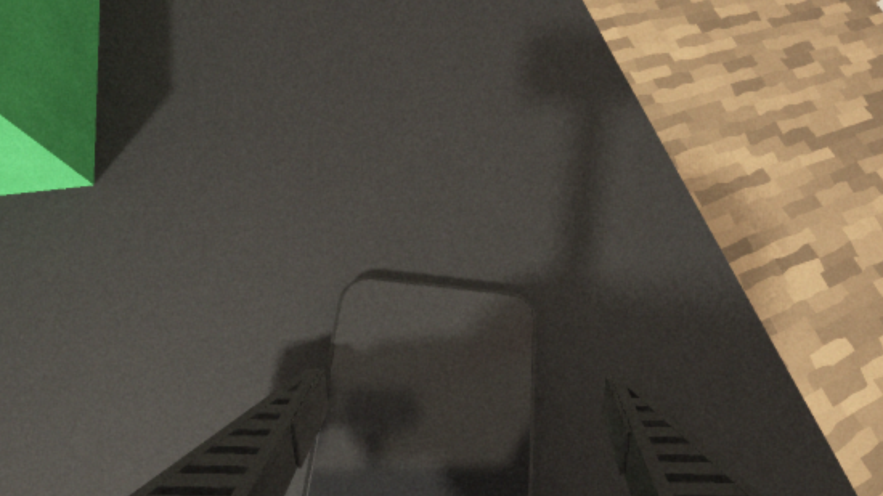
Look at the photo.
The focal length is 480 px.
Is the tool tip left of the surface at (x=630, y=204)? Yes.
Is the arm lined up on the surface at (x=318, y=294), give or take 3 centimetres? No.
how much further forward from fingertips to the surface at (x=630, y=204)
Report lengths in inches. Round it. Looks like 3 inches.
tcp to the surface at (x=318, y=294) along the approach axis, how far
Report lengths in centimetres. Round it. About 3 centimetres.
